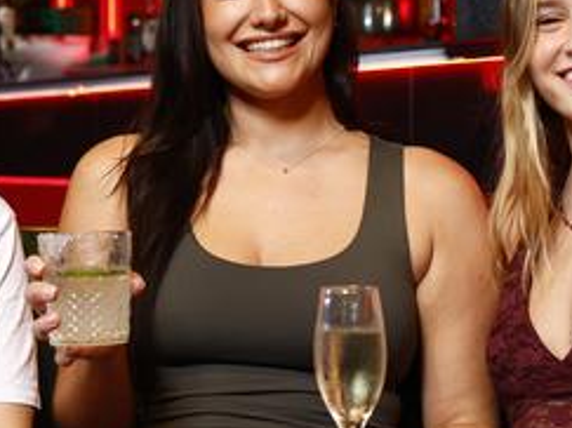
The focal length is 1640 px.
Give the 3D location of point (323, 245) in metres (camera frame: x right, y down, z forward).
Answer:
(0.05, 0.04, 2.27)

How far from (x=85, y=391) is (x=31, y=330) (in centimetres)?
13

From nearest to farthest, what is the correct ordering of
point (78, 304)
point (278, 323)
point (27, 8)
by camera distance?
point (78, 304), point (278, 323), point (27, 8)

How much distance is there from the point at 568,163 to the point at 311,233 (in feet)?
1.24

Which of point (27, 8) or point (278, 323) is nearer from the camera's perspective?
point (278, 323)

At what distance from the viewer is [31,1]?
10795 millimetres

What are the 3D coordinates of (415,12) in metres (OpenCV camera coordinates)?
(0.55, -0.86, 7.02)

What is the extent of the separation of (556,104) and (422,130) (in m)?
2.33

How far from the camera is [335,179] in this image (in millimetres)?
2360

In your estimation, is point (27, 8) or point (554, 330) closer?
point (554, 330)

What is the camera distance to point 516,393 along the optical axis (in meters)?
2.18

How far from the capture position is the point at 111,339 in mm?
1860

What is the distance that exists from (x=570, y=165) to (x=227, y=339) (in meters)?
0.55

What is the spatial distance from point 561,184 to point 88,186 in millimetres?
678

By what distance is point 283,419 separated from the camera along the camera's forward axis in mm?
2187

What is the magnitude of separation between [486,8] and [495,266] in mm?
1869

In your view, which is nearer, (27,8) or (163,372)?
(163,372)

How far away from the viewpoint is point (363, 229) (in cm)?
226

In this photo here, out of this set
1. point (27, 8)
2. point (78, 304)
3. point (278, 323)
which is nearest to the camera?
point (78, 304)

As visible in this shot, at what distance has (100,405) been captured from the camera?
220 centimetres

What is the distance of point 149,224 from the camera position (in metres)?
2.29

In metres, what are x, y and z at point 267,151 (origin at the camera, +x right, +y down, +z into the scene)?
(-0.03, -0.09, 2.41)

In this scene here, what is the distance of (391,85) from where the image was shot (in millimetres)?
4546
